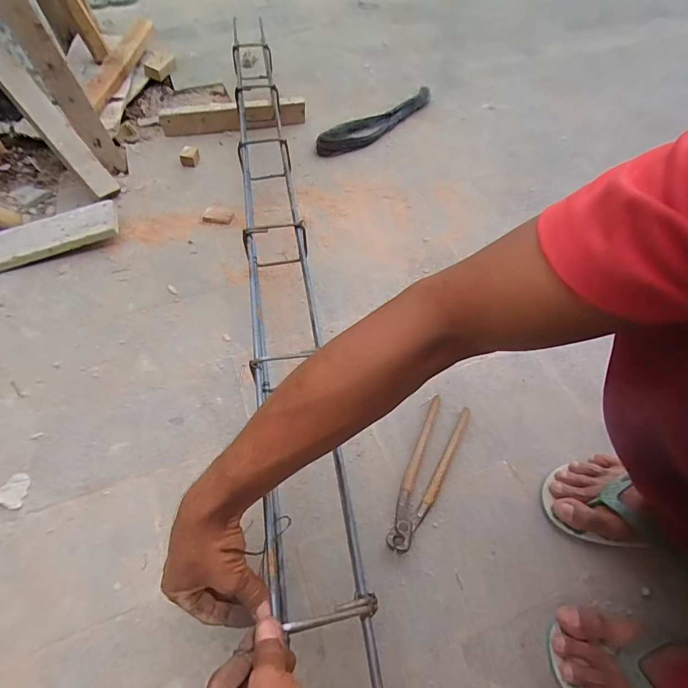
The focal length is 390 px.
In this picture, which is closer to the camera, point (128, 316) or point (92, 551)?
point (92, 551)

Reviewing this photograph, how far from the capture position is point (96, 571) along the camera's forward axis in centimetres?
46.3

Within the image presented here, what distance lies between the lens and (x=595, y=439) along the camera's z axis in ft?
1.835

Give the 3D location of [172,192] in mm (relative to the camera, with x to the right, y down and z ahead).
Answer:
(-388, -342, 891)

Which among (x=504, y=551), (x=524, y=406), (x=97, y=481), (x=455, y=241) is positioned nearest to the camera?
(x=504, y=551)

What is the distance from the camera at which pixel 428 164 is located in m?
0.940

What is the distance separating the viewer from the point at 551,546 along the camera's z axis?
1.577 feet

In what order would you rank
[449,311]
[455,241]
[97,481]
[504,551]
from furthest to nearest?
[455,241] → [97,481] → [504,551] → [449,311]

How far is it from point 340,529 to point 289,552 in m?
0.067

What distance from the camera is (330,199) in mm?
880

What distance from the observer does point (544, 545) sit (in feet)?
1.577

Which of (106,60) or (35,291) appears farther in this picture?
(106,60)

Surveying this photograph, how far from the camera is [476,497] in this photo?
0.513m

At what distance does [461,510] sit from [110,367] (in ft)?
1.839

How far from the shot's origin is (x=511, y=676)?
0.410m

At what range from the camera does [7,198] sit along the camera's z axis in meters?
0.909

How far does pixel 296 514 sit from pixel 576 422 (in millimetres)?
420

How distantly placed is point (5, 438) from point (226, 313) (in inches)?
13.96

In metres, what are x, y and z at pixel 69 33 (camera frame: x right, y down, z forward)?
(-0.840, -0.948, 1.205)

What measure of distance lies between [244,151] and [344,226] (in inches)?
9.59

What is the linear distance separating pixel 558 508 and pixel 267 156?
0.816 meters

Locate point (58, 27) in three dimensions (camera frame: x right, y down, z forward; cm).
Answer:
(-86.3, -95.8, 119.2)

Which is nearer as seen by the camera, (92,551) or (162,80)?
(92,551)
